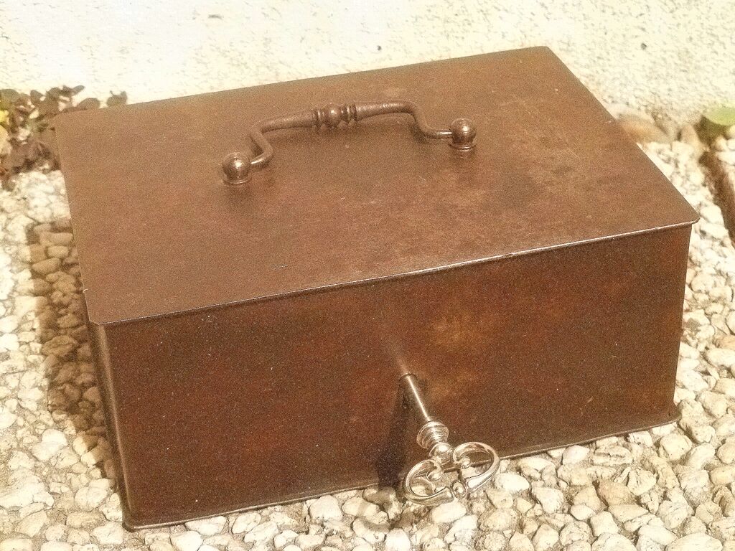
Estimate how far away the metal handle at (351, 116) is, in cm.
70.1
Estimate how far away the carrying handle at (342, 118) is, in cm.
70.1
